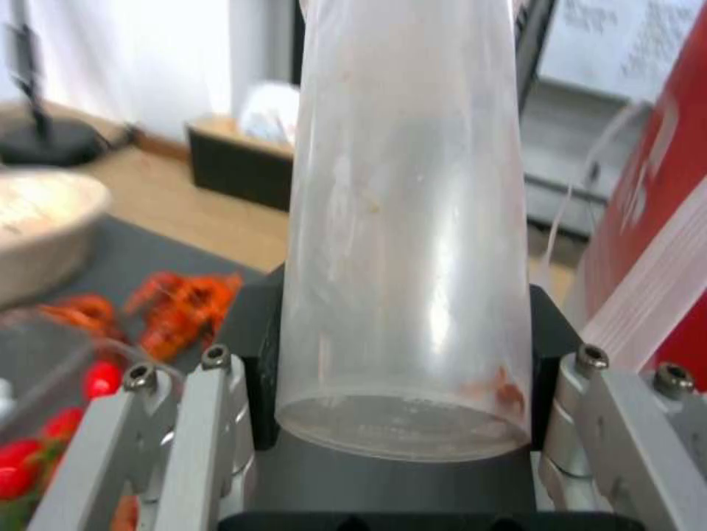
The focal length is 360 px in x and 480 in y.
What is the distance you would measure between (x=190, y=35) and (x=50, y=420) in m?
0.517

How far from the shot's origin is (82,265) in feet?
1.566

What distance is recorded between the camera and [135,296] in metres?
0.443

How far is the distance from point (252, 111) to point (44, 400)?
0.507 metres

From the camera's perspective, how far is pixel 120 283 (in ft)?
1.519

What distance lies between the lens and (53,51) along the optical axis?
71.2 centimetres

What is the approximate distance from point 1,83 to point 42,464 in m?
0.836

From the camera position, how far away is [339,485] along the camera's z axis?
311 millimetres

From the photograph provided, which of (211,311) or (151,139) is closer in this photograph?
(211,311)

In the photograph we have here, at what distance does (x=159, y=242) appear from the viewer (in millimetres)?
541

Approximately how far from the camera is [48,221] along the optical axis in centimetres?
43.7

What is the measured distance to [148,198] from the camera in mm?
635

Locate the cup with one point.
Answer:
(406, 221)

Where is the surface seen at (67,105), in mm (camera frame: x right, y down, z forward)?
(-615, -255, 754)

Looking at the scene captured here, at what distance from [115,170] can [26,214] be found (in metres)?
0.277

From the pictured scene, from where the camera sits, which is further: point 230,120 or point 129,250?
point 230,120

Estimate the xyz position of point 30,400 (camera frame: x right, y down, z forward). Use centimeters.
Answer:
(-29.2, 9.2, 31.8)
